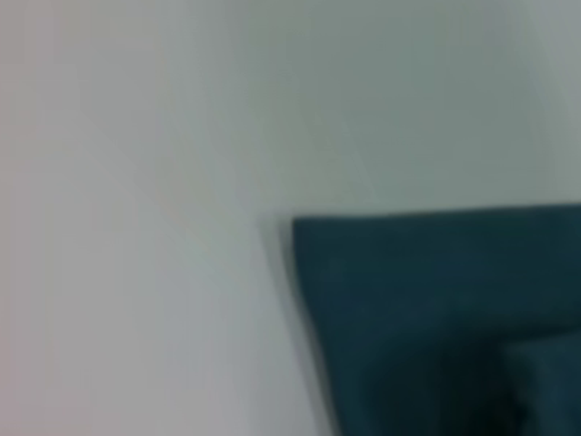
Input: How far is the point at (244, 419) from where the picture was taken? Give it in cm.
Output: The camera is 20.5 centimeters from the point at (244, 419).
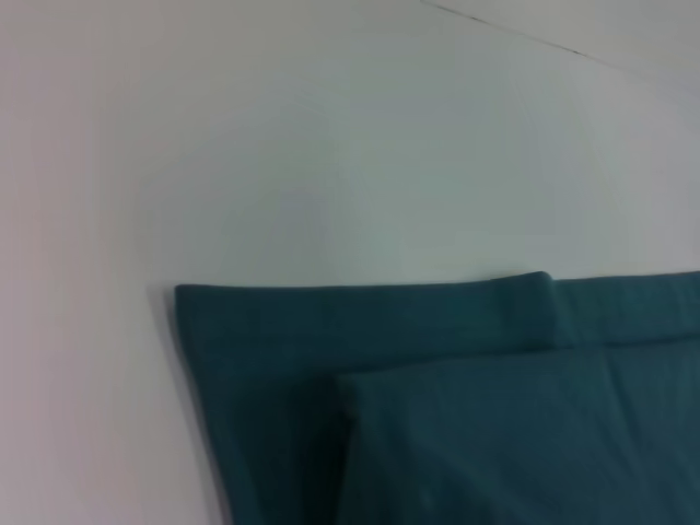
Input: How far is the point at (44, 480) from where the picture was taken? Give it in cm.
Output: The camera is 17.1 centimeters from the point at (44, 480).
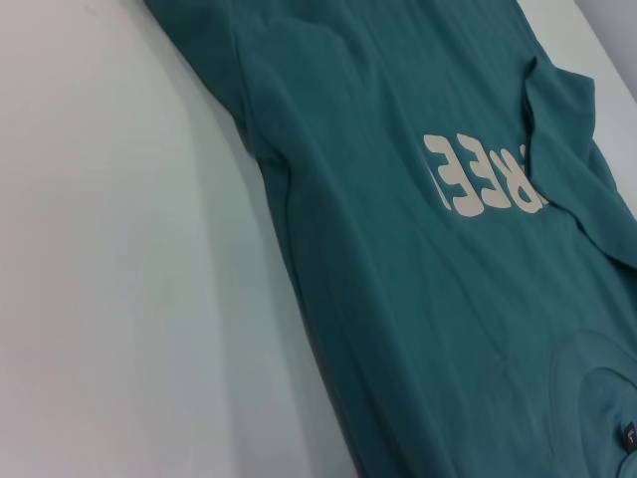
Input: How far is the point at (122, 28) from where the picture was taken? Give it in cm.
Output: The camera is 23.5 centimeters from the point at (122, 28).
